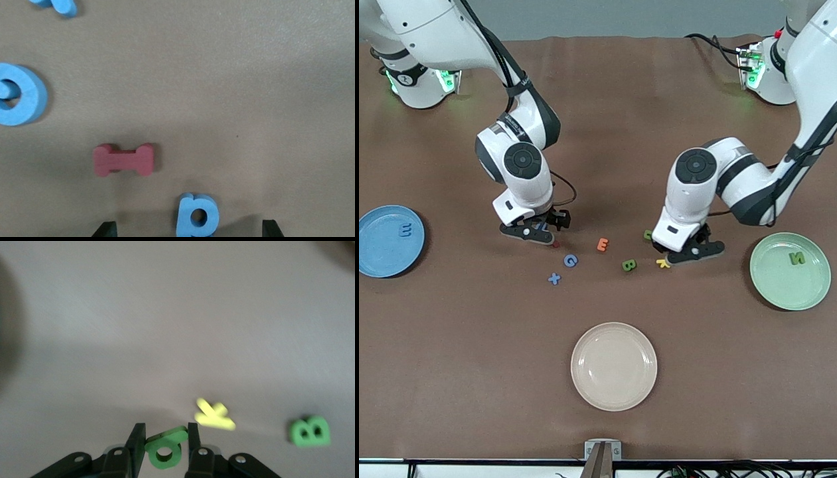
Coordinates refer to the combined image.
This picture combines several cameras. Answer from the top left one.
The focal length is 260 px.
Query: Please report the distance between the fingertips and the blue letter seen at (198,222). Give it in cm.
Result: around 1.1 cm
